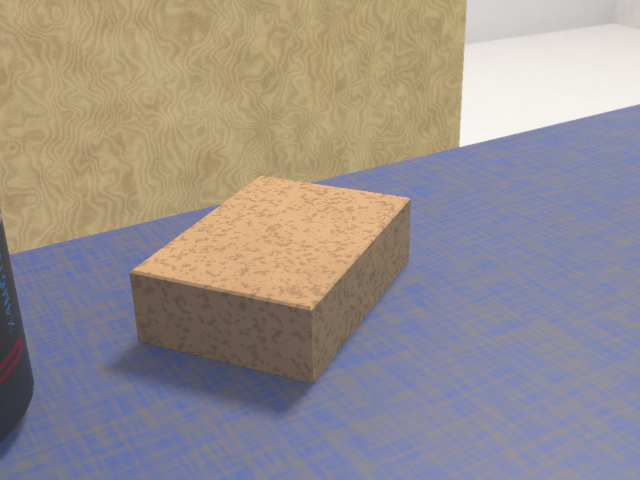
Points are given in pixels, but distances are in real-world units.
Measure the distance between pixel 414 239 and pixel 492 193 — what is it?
6.5cm

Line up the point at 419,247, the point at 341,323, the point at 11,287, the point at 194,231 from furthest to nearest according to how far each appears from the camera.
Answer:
the point at 419,247
the point at 194,231
the point at 341,323
the point at 11,287

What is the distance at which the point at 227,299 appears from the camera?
0.914ft

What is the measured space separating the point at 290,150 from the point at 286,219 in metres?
0.405

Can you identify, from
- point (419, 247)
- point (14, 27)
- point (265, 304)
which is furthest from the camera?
point (14, 27)

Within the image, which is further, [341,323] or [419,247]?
[419,247]

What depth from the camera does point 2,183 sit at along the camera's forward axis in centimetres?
61.2

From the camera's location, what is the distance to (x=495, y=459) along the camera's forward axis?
9.63 inches

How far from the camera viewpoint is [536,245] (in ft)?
1.202

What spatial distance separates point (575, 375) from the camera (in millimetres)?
280

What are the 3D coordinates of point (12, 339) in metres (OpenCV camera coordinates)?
(-0.088, 0.028, 0.249)

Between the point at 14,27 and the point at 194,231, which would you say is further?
the point at 14,27

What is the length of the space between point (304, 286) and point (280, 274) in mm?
12

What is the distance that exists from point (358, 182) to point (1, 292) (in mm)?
225

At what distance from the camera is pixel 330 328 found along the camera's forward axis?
28.4cm

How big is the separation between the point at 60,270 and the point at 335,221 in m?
0.117

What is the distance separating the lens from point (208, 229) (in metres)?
0.319

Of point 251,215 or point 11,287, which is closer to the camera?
point 11,287

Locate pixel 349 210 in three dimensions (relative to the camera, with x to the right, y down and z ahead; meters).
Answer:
(0.011, -0.011, 0.332)

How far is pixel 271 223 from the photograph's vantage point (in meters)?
0.323

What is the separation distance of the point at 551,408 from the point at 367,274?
0.080 m

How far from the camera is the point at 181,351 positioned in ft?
0.973

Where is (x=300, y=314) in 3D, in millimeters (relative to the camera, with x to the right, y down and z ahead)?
(-6, 23, 269)
